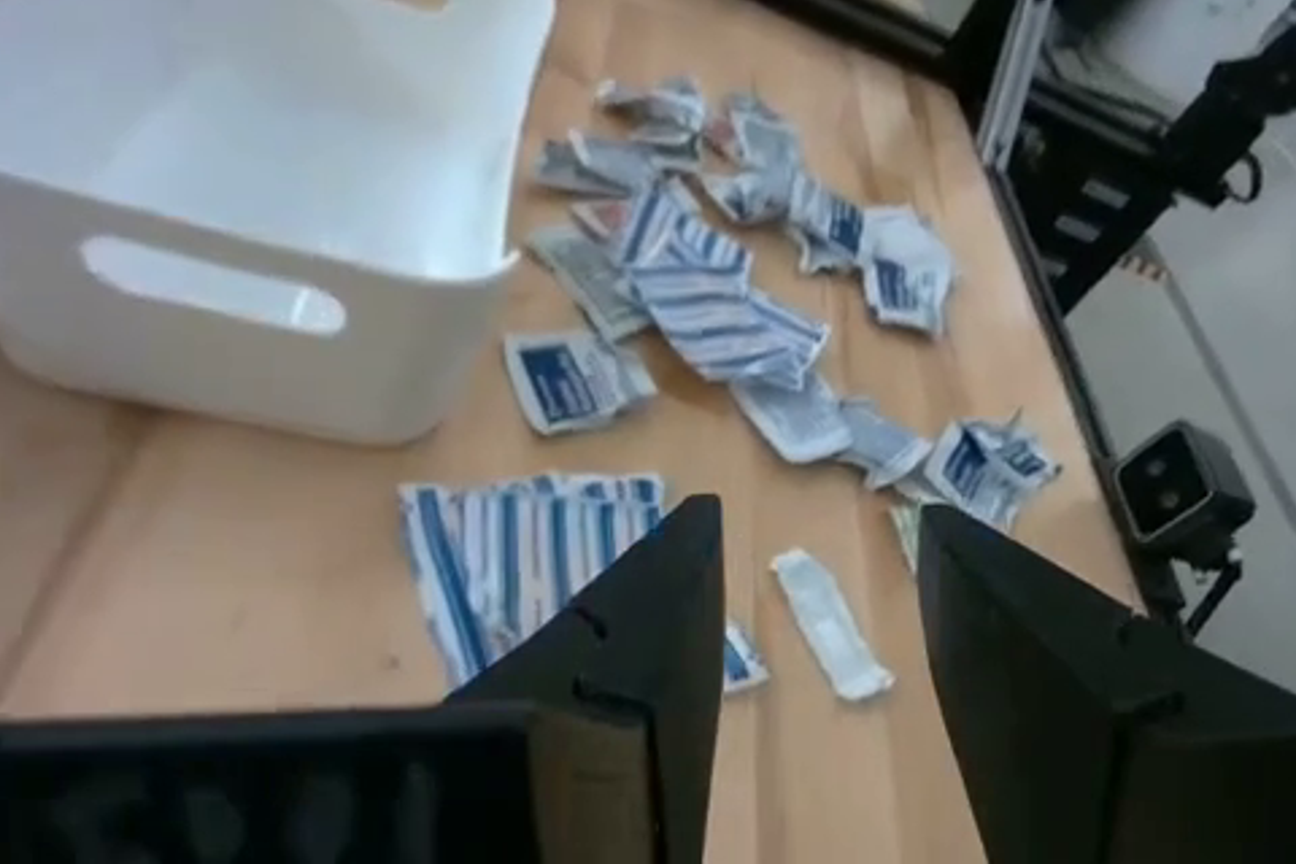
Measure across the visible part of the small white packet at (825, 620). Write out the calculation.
True span ≈ 5.7 cm
Edge pixels: (784, 551), (870, 695)
Span in pixels = √((870 − 784)² + (695 − 551)²) = 168 px
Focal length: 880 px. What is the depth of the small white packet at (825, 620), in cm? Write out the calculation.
Distance from the camera = focal length × true span ÷ span in pixels = 880 × 5.7 ÷ 168 = 29.9 cm
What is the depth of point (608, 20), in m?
0.525
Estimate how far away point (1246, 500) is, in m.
0.376
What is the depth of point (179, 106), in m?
0.325
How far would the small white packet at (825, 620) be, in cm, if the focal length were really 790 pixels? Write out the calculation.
Distance from the camera = focal length × true span ÷ span in pixels = 790 × 5.7 ÷ 168 = 26.8 cm
